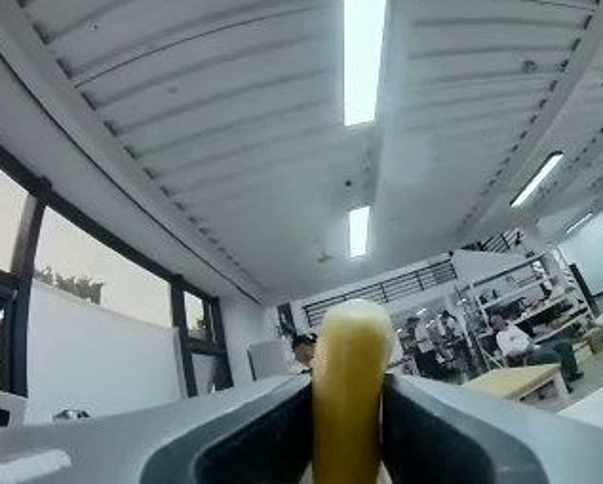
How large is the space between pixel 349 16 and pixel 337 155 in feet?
4.160

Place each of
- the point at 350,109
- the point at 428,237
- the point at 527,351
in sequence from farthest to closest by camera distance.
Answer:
1. the point at 428,237
2. the point at 527,351
3. the point at 350,109

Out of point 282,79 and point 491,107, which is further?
point 491,107

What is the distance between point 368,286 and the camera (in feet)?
15.807

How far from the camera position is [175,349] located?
2.379 metres

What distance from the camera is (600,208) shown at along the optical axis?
3113 millimetres

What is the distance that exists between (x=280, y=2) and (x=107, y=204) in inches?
63.67

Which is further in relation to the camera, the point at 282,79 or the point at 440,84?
the point at 440,84

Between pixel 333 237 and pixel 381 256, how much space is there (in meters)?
0.970

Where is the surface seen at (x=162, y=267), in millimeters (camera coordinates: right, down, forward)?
(-1317, 241, 2655)

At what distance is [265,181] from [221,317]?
1.911 m

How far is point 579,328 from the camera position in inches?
117.11

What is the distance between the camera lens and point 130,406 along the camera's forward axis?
1718 millimetres

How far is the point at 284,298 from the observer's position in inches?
166.40

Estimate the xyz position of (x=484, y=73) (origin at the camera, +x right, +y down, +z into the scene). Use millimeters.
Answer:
(1293, -1255, 1638)

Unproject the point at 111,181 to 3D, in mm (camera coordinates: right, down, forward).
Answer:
(-1193, -361, 1661)

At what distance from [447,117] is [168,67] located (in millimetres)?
2000

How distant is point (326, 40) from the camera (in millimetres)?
1340

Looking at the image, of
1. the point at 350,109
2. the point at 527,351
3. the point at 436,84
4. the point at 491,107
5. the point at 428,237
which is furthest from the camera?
the point at 428,237

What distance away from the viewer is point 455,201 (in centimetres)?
337.7

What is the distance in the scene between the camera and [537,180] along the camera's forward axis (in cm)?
258.6

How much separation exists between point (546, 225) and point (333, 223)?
3826mm

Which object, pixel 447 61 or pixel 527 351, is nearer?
pixel 447 61
